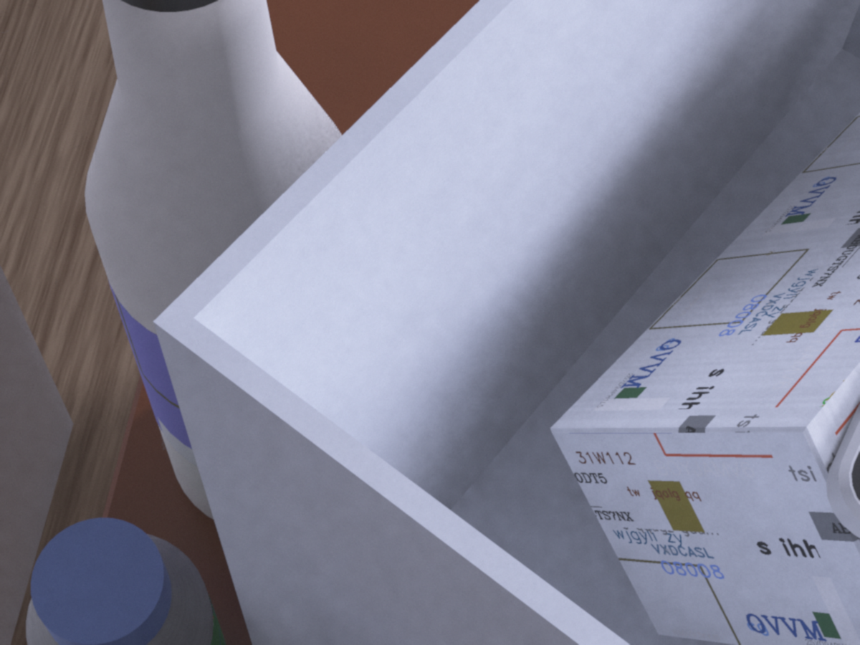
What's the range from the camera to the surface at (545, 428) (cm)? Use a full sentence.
Seen from the camera, the surface at (545, 428) lies at a depth of 45.9 cm.

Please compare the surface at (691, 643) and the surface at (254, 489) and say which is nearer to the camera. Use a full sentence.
Of the surface at (691, 643) and the surface at (254, 489), nearest the camera position is the surface at (254, 489).

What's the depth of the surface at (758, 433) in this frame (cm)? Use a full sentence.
The surface at (758, 433) has a depth from the camera of 31.1 cm.

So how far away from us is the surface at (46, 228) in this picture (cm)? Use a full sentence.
The surface at (46, 228) lies at roughly 144.9 cm from the camera.

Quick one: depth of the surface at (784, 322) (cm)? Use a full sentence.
From the viewpoint of this photo, the surface at (784, 322) is 34.8 cm away.

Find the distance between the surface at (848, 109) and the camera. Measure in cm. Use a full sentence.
The range from the camera to the surface at (848, 109) is 51.8 cm.

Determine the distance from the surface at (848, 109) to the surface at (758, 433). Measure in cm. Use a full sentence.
The vector from the surface at (848, 109) to the surface at (758, 433) has a length of 24.0 cm.

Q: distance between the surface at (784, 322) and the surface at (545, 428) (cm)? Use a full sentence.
A string stretched from the surface at (784, 322) to the surface at (545, 428) would measure 12.5 cm.

